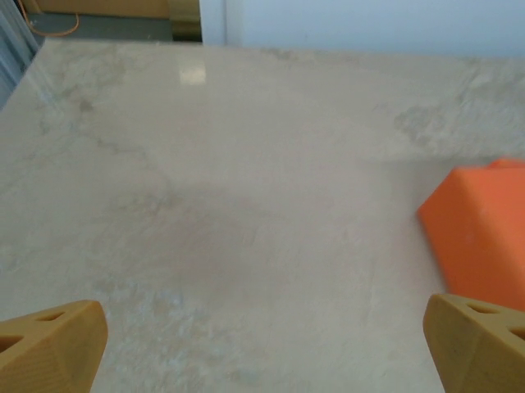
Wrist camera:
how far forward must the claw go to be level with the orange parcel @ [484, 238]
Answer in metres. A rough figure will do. The orange parcel @ [484, 238] is 0.12 m ahead.
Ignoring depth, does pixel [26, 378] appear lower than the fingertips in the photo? Yes.
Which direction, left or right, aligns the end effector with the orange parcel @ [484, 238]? Right.
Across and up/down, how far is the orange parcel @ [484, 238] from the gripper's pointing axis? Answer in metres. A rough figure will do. Move the gripper 0.16 m to the right and 0.06 m down.
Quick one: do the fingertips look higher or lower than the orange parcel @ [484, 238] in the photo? In the photo, the fingertips appear lower than the orange parcel @ [484, 238].
